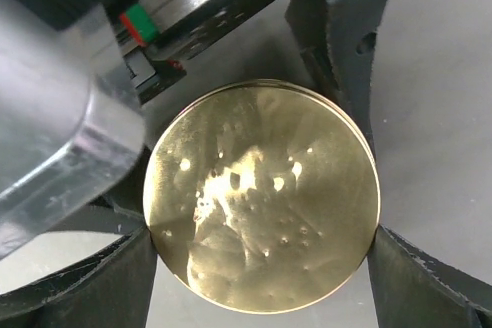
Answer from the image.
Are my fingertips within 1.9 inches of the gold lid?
Yes.
